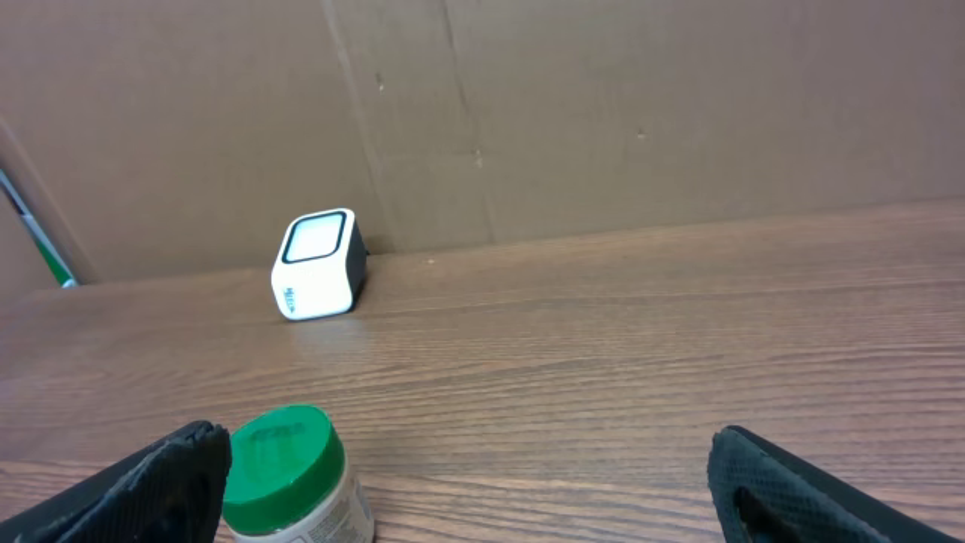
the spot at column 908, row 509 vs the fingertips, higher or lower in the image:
lower
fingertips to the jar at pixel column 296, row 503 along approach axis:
9.5 cm
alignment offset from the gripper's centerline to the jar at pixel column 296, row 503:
8.9 cm to the left; 12.9 cm down
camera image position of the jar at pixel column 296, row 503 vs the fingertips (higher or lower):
lower
